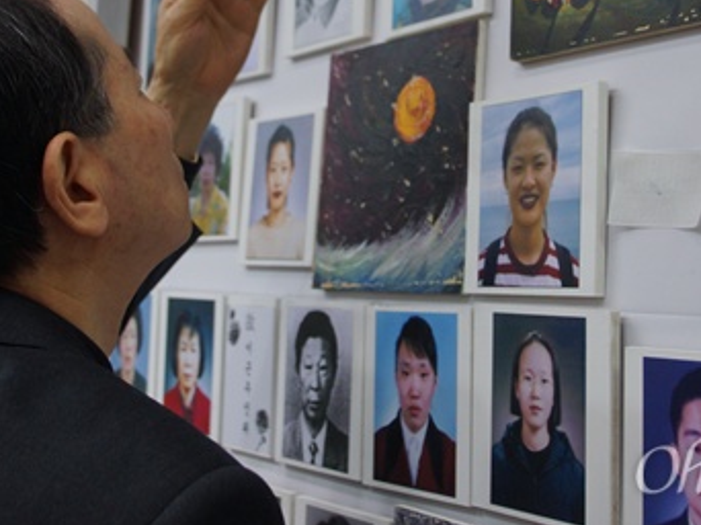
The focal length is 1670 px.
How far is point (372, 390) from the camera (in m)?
1.275
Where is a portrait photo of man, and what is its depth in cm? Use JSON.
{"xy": [318, 388], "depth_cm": 133.1}
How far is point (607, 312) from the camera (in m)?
1.078
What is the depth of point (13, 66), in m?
0.992
